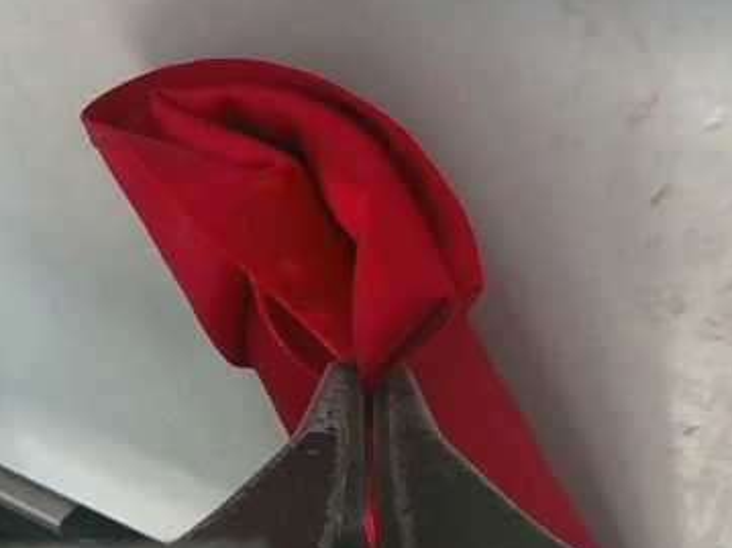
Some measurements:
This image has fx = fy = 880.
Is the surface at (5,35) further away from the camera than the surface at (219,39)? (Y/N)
Y.

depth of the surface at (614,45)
16.4 centimeters.

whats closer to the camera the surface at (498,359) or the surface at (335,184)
The surface at (335,184).

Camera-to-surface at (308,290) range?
16.1 centimeters.

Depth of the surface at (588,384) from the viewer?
21.3 centimeters.

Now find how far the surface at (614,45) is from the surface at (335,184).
5.9 centimeters.

